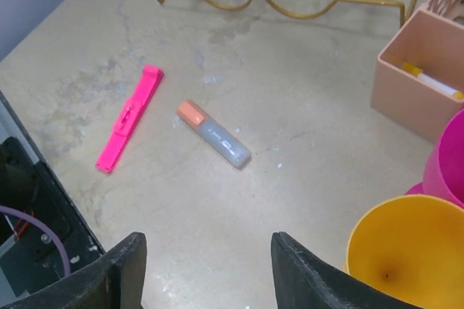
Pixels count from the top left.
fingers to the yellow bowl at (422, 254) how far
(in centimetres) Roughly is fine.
About 21 cm from the yellow bowl at (422, 254).
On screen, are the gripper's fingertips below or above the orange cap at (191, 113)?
The gripper's fingertips appear below the orange cap at (191, 113) in the 2D image.
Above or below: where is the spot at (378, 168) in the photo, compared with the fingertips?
In the photo, the spot at (378, 168) is above the fingertips.
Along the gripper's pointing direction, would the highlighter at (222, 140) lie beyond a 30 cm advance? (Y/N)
N
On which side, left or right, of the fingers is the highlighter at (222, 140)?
Right, no doubt.
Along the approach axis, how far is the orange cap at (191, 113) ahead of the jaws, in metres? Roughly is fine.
Around 0.30 m forward.
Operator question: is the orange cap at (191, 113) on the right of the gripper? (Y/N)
N
